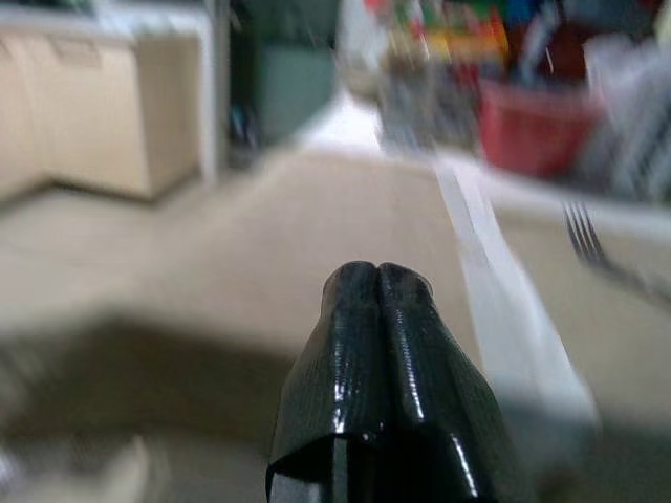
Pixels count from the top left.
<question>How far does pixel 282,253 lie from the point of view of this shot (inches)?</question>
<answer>11.3 inches</answer>
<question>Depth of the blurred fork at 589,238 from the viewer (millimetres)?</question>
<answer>388 millimetres</answer>
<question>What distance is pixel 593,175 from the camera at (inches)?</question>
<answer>18.3 inches</answer>
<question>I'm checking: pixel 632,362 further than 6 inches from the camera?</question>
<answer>yes</answer>
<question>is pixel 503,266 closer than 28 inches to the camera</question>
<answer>yes</answer>
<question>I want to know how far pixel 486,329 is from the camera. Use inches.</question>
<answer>9.6 inches</answer>
